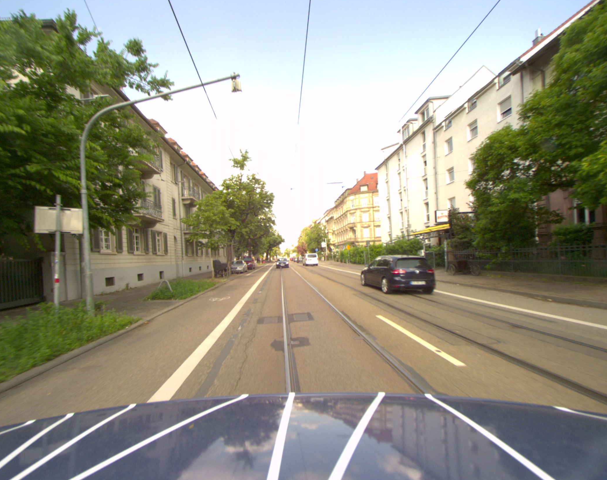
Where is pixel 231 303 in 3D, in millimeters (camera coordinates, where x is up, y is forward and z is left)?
(-2509, 10149, 2846)

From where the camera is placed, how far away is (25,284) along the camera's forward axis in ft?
33.7

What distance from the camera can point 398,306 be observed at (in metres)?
8.42

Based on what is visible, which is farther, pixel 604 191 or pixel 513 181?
pixel 513 181

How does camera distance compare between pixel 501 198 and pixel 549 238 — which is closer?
pixel 501 198

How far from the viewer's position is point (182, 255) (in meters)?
24.1

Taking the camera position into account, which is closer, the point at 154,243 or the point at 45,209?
the point at 45,209

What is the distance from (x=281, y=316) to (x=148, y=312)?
16.3 ft

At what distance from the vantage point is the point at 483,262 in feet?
49.7

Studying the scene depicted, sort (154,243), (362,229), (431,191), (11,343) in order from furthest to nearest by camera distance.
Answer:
(362,229) > (431,191) > (154,243) > (11,343)

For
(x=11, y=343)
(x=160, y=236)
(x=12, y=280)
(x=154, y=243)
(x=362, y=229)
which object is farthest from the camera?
(x=362, y=229)

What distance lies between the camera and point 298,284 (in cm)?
1573

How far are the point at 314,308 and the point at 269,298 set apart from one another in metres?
2.78

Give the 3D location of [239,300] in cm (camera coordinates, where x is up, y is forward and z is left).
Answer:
(-252, 1075, 268)

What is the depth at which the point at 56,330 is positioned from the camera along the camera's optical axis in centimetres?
533

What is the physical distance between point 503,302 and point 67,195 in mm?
14978

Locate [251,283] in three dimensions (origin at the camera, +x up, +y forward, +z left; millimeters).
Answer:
(-2920, 17463, 3518)

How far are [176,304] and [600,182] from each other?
1364 centimetres

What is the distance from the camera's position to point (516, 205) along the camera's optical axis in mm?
10910

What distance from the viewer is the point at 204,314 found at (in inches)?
327

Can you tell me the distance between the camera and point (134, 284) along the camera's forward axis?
15366mm

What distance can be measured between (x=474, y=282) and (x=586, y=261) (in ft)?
15.1

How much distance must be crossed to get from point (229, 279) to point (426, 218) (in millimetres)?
23395
